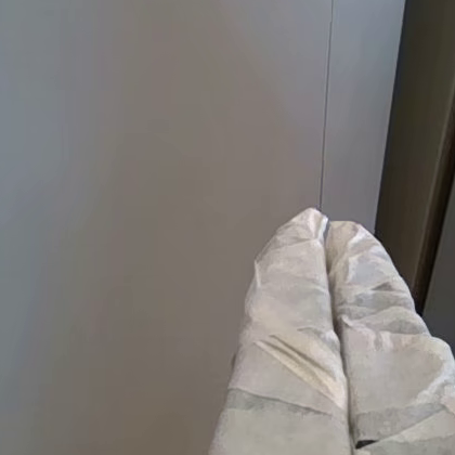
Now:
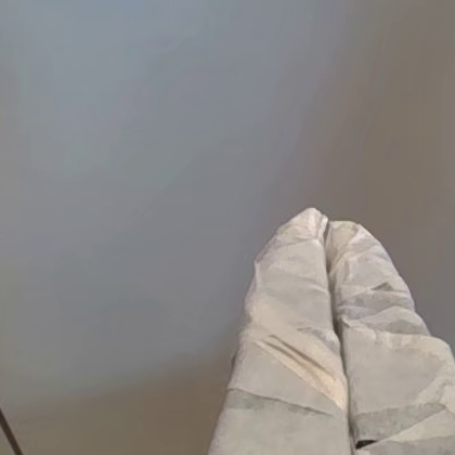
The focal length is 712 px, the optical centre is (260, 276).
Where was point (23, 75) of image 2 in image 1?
out of view
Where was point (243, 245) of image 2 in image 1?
out of view
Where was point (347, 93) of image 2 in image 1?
out of view
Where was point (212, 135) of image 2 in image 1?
out of view
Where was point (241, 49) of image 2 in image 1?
out of view
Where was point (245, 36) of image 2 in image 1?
out of view
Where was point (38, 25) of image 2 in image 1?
out of view
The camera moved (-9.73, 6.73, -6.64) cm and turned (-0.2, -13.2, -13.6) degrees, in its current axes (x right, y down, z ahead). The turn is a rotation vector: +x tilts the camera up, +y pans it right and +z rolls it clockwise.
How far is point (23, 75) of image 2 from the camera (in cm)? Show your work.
Match in image 1: out of view, so can't triangulate
Depth ≈ 29.6 cm
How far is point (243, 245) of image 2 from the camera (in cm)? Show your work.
Match in image 1: out of view, so can't triangulate
Depth ≈ 42.0 cm
